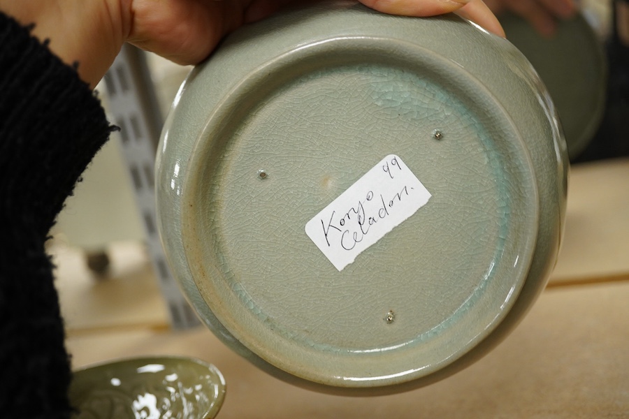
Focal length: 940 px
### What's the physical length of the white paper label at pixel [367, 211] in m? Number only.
0.044

